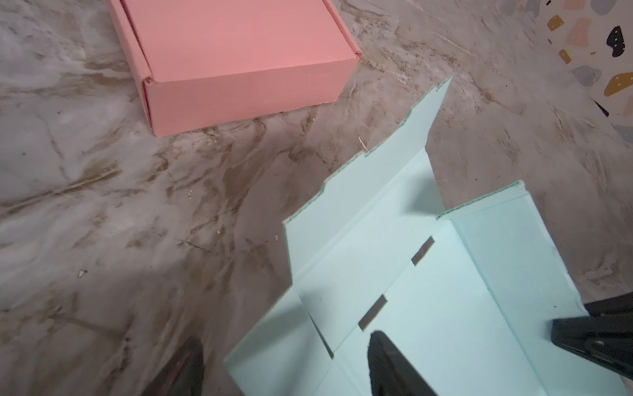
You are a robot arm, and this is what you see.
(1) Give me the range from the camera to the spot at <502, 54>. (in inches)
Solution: 16.3 in
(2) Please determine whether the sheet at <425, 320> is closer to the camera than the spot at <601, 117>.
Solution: yes
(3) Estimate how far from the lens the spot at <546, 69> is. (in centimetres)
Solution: 45.8 cm
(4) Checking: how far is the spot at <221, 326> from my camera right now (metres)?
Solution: 0.139 m
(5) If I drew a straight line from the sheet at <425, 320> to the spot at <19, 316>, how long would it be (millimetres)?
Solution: 198 mm
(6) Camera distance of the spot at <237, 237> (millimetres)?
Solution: 159 mm
